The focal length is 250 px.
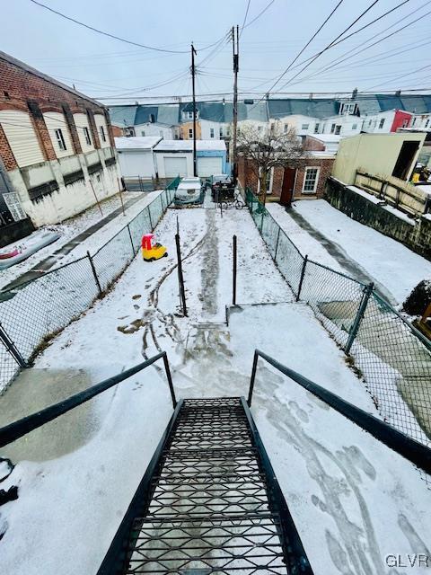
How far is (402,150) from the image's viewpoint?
1381 centimetres

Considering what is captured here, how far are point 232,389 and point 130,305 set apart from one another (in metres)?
4.21

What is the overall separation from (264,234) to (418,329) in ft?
24.7

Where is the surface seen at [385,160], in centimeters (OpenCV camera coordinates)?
(964, -720, 1405)

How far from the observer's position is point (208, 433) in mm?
3082

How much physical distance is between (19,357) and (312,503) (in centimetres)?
526

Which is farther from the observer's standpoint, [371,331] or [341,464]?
[371,331]

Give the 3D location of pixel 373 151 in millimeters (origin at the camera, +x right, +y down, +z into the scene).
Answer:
(9400, -8069, 14703)

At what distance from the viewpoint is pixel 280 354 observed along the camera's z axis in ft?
16.1

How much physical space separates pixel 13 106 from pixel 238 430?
16.7 m

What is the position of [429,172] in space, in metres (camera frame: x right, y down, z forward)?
(13.28, -7.10, 15.38)

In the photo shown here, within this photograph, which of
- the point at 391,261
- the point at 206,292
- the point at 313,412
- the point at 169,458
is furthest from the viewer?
the point at 391,261

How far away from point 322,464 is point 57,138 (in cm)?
1987

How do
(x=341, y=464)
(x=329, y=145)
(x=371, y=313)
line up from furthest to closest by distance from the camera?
(x=329, y=145), (x=371, y=313), (x=341, y=464)

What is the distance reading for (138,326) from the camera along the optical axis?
20.5 feet

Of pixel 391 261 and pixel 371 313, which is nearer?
pixel 371 313

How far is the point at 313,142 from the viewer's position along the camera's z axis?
2575cm

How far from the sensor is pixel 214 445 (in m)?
2.79

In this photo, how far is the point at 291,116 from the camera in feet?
129

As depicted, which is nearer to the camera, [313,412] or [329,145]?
[313,412]

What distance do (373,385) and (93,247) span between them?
39.3ft

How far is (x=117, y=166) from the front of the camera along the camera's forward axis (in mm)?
22344

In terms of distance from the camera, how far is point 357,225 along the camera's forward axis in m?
14.4
